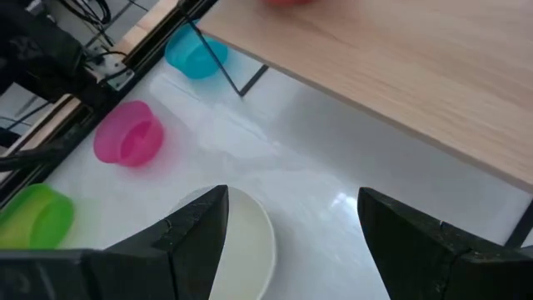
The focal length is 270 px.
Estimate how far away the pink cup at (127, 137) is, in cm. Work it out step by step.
Physical size ≈ 13.2 cm
Endpoints: (100, 159), (155, 116)
Size in pixels = sqrt((155 - 100)^2 + (159 - 116)^2) = 70 px
Depth = focal length * physical size / size in pixels = 270 * 13.2 / 70 = 50.9 cm
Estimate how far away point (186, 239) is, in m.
0.07
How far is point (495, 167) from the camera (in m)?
0.18
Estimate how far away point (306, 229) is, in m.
0.35
